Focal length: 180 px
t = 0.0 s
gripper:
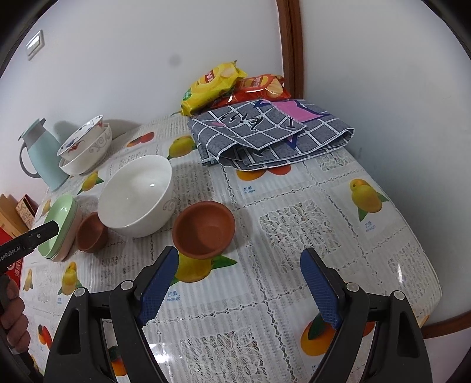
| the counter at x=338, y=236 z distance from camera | 18.6 centimeters |
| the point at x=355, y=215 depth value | 19.8 centimeters |
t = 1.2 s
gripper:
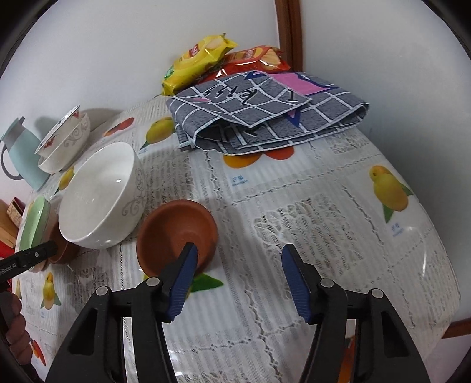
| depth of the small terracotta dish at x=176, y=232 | 15.4 centimeters |
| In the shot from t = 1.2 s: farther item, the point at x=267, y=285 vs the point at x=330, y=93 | the point at x=330, y=93 |
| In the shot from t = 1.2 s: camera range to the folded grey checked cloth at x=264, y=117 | 19.0 centimeters |
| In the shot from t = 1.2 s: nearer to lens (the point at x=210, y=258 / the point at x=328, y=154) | the point at x=210, y=258 |
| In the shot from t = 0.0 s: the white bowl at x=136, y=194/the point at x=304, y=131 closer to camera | the white bowl at x=136, y=194 |
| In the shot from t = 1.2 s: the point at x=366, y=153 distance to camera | 18.4 centimeters |
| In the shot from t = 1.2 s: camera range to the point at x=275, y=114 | 19.4 centimeters |
